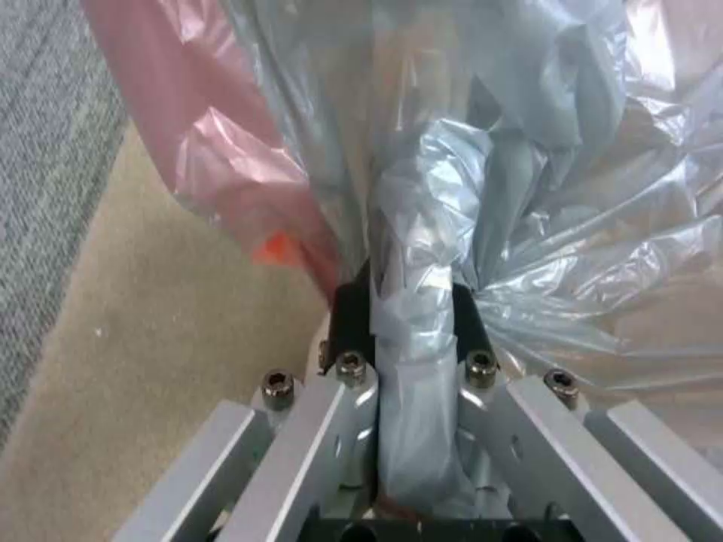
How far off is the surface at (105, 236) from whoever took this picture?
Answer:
I'd estimate 34.5 cm.
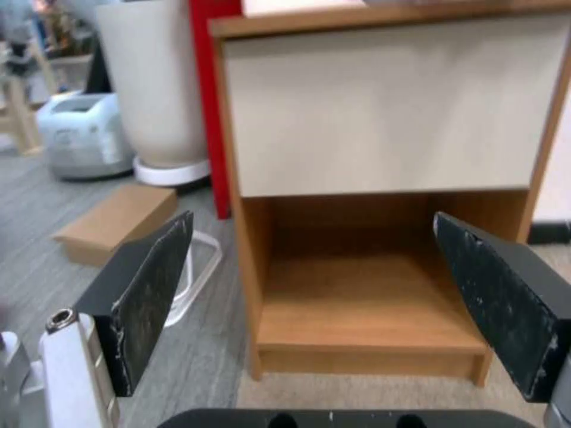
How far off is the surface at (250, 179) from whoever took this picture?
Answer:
I'd estimate 38.0 cm.
